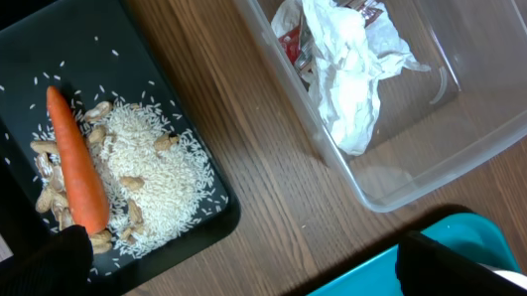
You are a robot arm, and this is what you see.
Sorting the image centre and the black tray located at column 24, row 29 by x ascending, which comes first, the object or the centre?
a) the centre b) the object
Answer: b) the object
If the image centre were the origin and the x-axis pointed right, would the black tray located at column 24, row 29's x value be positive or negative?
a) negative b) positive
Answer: a) negative
